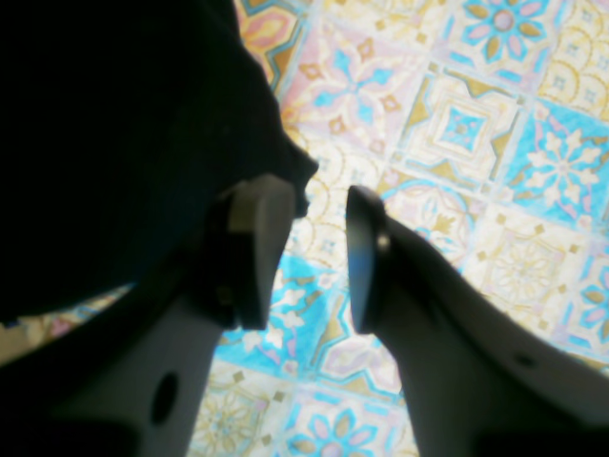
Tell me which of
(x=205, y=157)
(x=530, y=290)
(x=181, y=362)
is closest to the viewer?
(x=181, y=362)

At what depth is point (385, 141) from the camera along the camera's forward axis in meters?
0.26

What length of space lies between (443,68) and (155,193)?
23.0 centimetres

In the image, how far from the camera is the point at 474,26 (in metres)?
0.27

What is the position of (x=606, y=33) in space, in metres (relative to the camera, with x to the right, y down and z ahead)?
(0.247, -0.160, 0.281)

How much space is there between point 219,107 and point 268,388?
0.20 meters

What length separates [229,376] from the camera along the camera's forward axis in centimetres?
25.6

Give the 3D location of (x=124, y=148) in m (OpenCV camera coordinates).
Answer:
(-0.114, -0.050, 0.218)

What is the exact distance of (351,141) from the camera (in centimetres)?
26.0

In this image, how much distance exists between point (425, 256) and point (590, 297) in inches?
11.84

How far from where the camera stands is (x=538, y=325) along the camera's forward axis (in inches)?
11.15

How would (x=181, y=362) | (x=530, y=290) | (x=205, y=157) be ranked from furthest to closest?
(x=530, y=290), (x=205, y=157), (x=181, y=362)

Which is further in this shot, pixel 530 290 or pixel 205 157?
pixel 530 290

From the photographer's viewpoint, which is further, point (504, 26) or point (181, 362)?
point (504, 26)

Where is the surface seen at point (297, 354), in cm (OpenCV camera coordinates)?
(-0.6, 9.5, 26.1)

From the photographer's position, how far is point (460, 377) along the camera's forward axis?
0.201ft

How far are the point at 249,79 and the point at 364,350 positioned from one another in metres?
0.22

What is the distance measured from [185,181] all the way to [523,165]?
10.13 inches

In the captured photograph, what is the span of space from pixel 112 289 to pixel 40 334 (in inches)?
2.11

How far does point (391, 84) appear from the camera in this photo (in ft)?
0.86

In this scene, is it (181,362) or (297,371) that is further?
(297,371)

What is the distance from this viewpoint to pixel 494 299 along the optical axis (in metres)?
0.28

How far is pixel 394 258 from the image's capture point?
0.08 metres
